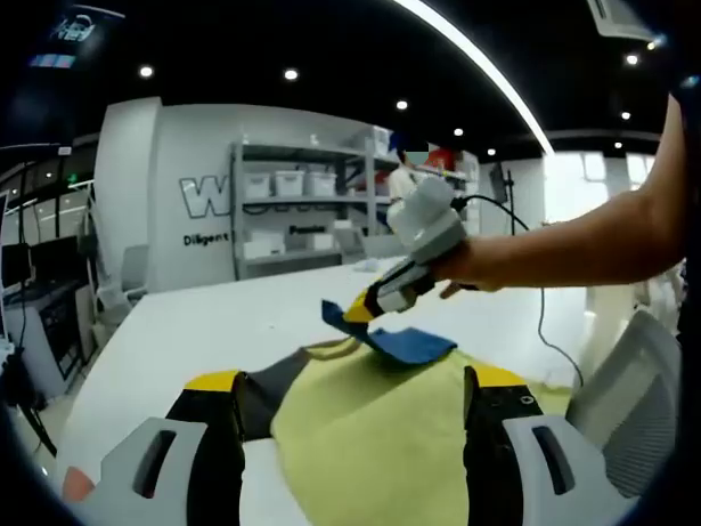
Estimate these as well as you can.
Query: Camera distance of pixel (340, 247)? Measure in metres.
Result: 2.48
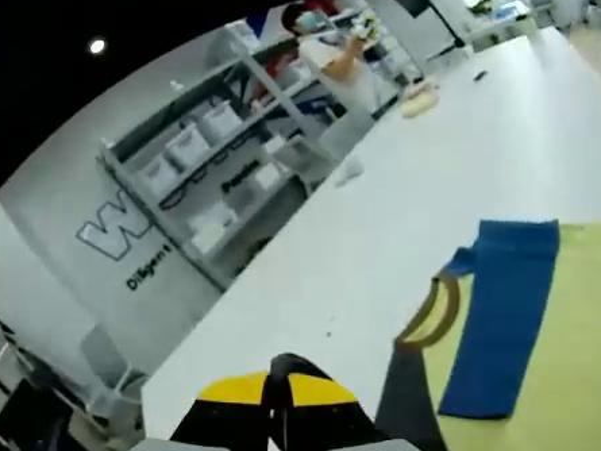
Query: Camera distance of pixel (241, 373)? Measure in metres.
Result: 0.53
